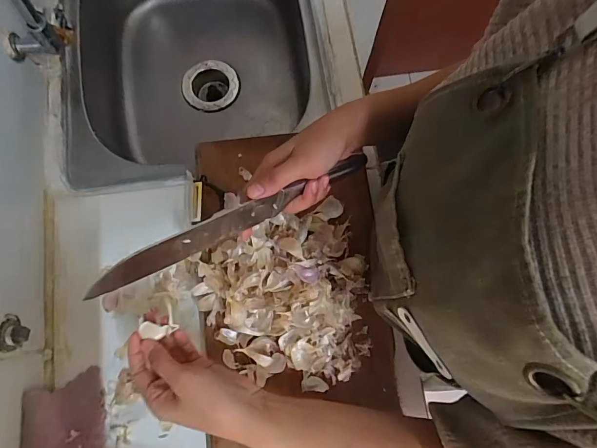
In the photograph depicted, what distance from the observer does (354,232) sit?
0.466m

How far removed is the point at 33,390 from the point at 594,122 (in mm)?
576

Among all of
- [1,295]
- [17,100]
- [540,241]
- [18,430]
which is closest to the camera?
[540,241]

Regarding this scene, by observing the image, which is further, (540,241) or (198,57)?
(198,57)

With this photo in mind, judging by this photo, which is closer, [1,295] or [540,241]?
[540,241]

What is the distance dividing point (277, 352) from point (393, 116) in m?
0.291

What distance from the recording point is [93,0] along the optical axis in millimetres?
661

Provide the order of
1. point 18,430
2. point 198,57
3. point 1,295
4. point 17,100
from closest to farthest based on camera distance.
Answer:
point 18,430 → point 1,295 → point 17,100 → point 198,57

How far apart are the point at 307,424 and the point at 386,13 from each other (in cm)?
114.5

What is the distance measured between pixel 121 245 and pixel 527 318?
1.513 feet

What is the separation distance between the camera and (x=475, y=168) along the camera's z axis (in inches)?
9.59

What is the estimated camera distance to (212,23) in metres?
0.738

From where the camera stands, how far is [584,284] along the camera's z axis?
0.190 meters

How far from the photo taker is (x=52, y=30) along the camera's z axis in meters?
0.468

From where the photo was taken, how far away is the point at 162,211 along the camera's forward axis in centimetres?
50.1

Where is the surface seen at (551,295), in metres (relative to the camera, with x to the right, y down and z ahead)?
(0.140, 0.040, 0.202)

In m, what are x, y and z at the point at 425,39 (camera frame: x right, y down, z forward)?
(0.443, -0.646, 1.277)

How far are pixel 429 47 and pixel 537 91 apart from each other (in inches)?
50.28

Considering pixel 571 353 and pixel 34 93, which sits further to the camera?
pixel 34 93

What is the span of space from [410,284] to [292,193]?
14.3cm

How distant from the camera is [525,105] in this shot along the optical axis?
229 mm

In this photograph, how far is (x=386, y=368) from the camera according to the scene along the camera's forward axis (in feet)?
1.425

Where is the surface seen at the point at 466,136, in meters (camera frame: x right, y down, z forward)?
(0.119, -0.062, 0.258)
